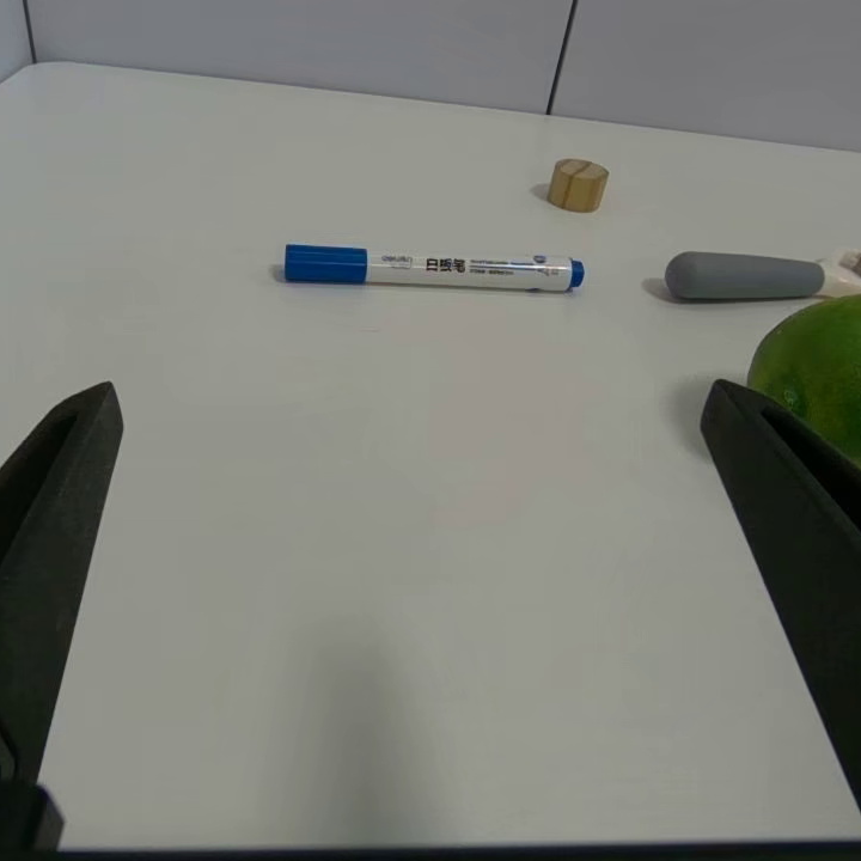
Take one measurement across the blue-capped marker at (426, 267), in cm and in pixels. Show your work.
True size ~ 14.3 cm
Edges: (285, 262), (583, 274)
Apparent size = sqrt((583 - 285)**2 + (274 - 262)**2) = 298 px
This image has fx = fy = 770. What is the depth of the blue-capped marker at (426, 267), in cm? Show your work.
Distance from the camera = focal length * true size / apparent size = 770 * 14.3 / 298 = 36.9 cm
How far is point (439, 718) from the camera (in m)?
0.201
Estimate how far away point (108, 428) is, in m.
0.115
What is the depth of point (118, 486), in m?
0.254
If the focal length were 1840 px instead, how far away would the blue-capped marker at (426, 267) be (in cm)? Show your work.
Distance from the camera = focal length * true size / apparent size = 1840 * 14.3 / 298 = 88.3 cm
